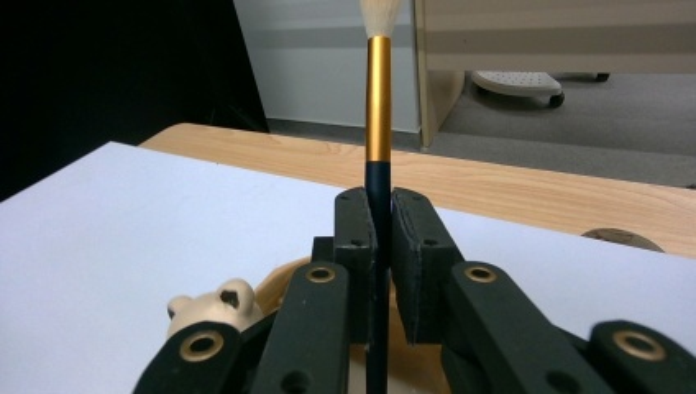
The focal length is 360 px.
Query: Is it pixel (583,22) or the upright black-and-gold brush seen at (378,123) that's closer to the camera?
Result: The upright black-and-gold brush seen at (378,123).
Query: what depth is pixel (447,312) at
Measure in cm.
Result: 7.2 centimeters.
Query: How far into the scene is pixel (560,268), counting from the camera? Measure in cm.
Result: 20.4 centimeters.
